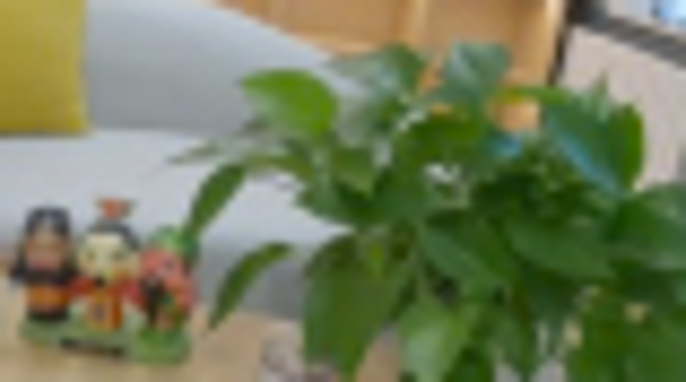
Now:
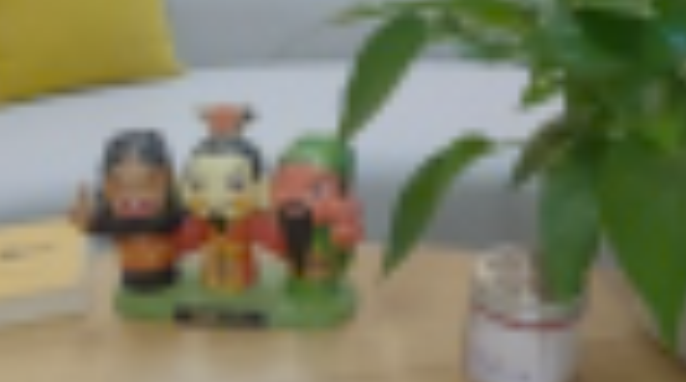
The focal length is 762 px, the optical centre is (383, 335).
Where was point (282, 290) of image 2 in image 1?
[138, 334]
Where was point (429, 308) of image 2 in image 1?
[237, 358]
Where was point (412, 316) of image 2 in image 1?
[225, 363]
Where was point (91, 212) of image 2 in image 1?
[11, 263]
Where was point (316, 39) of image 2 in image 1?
[204, 116]
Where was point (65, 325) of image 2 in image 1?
out of view
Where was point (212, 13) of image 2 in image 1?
[122, 79]
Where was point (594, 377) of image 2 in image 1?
out of view
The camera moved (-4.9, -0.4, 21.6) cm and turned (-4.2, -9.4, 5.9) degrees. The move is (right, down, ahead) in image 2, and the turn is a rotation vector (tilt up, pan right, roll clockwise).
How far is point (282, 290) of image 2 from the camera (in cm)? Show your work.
Match in image 1: (138, 334)
Lens distortion: too large to triangulate
Estimated depth ~ 53.4 cm
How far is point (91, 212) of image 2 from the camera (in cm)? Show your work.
Match in image 1: (11, 263)
Lens distortion: too large to triangulate
Estimated depth ~ 49.5 cm
